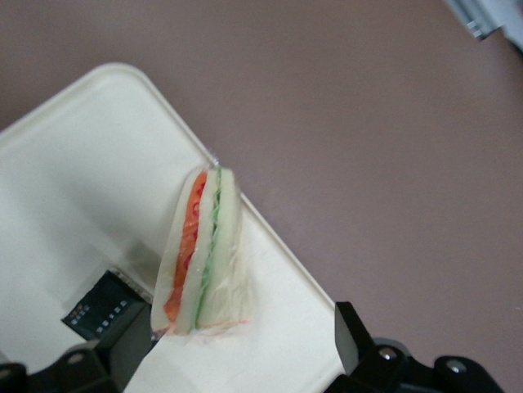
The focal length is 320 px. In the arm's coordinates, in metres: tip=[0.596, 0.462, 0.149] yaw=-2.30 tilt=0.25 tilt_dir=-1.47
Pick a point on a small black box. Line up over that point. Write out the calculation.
Small black box: at (102, 307)
Where the gripper would land: (230, 263)
Offset right in the picture ≈ -0.109 m
Offset up in the picture ≈ -0.032 m
Picture right, in the arm's axes = (cos(yaw), sin(yaw)) = (cos(-2.30), sin(-2.30)) = (-0.666, -0.746)
Picture up, in the arm's axes = (-sin(yaw), cos(yaw)) = (0.746, -0.666)
Move = offset right × picture right + offset up × picture up = -0.109 × (-0.666, -0.746) + (-0.032) × (0.746, -0.666) = (0.049, 0.103) m
New position = tip + move = (0.596, 0.462) + (0.049, 0.103) = (0.645, 0.565) m
Length of the move = √(0.049² + 0.103²) = 0.114 m
Lined up before the move (within 0.02 m)? 0.114 ≥ 0.02, so no
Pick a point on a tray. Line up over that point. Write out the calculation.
Tray: at (73, 164)
Where the gripper would land: (230, 263)
Offset right in the picture ≈ -0.145 m
Offset up in the picture ≈ 0.093 m
Picture right, in the arm's axes = (cos(yaw), sin(yaw)) = (cos(-2.30), sin(-2.30)) = (-0.666, -0.746)
Picture up, in the arm's axes = (-sin(yaw), cos(yaw)) = (0.746, -0.666)
Move = offset right × picture right + offset up × picture up = -0.145 × (-0.666, -0.746) + 0.093 × (0.746, -0.666) = (0.166, 0.046) m
New position = tip + move = (0.596, 0.462) + (0.166, 0.046) = (0.762, 0.508) m
Length of the move = √(0.166² + 0.046²) = 0.172 m
Lined up before the move (within 0.02 m)? 0.172 ≥ 0.02, so no
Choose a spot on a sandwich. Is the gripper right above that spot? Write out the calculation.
Sandwich: at (200, 257)
Where the gripper would land: (230, 263)
Offset right in the picture ≈ -0.027 m
Offset up in the picture ≈ 0.008 m
Picture right, in the arm's axes = (cos(yaw), sin(yaw)) = (cos(-2.30), sin(-2.30)) = (-0.666, -0.746)
Picture up, in the arm's axes = (-sin(yaw), cos(yaw)) = (0.746, -0.666)
Move = offset right × picture right + offset up × picture up = -0.027 × (-0.666, -0.746) + 0.008 × (0.746, -0.666) = (0.024, 0.015) m
New position = tip + move = (0.596, 0.462) + (0.024, 0.015) = (0.620, 0.477) m
Length of the move = √(0.024² + 0.015²) = 0.028 m
Lined up (within 0.02 m)? 0.028 ≥ 0.02, so no
